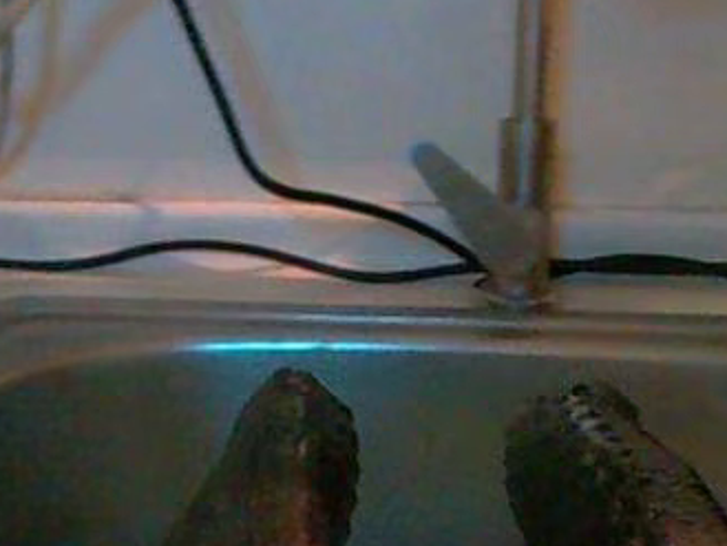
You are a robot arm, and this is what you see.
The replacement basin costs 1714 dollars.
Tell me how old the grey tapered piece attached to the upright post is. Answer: I can't tell its age from the photo.
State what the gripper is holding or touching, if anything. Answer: The gripper doesn't appear to be holding anything, as its two dark fingers are apart with nothing visible between them.
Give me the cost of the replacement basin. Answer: The replacement basin costs 1714 dollars.
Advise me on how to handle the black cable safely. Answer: Grip it gently and avoid pulling, pinching or sharply bending it, and keep it away from any water.
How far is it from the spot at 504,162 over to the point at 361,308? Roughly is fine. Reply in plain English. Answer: Somewhere around 0.10 metres.
